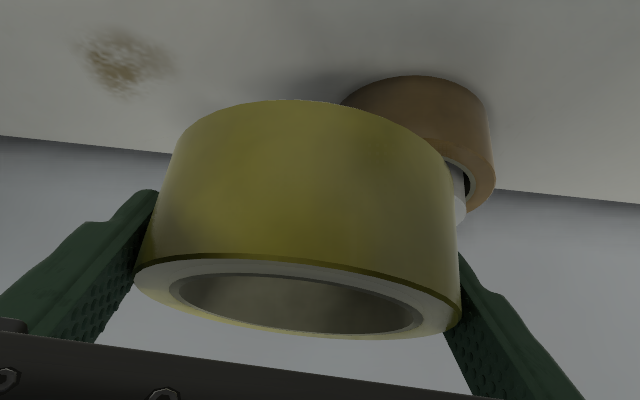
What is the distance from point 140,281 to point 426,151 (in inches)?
3.61

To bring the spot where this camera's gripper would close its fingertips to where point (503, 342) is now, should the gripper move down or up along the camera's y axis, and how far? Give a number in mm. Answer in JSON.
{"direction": "down", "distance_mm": 22}

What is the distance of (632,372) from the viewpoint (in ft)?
0.866

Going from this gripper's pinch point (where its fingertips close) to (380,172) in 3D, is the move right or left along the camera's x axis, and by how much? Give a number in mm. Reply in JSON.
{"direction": "right", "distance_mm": 22}

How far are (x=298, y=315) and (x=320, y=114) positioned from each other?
0.096m

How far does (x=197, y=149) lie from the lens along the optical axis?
4.25 inches

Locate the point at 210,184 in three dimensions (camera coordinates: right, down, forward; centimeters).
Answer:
(-2.8, -0.4, 9.7)

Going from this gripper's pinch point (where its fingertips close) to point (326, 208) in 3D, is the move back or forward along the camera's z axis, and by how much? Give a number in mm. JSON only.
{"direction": "back", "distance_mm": 62}

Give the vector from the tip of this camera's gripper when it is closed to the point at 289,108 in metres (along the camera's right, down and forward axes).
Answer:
(-0.001, -0.041, -0.049)

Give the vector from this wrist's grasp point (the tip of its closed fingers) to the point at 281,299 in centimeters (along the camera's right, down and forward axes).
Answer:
(-1.0, 2.7, 1.6)

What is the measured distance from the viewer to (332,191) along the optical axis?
0.302ft

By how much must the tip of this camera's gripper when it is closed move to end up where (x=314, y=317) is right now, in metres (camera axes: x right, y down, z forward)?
(0.005, 0.034, 0.013)

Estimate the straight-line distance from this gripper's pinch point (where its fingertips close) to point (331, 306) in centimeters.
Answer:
3.4

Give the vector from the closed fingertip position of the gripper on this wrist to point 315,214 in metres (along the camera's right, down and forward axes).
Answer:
(0.006, -0.013, -0.063)

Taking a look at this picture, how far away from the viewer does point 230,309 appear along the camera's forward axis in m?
0.154

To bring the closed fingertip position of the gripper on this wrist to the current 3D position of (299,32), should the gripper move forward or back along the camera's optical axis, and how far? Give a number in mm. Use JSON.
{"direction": "forward", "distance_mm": 52}

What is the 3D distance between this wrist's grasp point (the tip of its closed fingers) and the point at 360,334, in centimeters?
4.4

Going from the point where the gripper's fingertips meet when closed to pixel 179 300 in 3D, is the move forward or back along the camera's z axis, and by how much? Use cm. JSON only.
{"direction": "back", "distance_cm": 1.9}

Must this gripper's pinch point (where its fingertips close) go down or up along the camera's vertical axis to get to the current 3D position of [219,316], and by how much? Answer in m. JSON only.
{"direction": "down", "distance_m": 0.029}

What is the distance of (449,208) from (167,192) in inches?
3.23
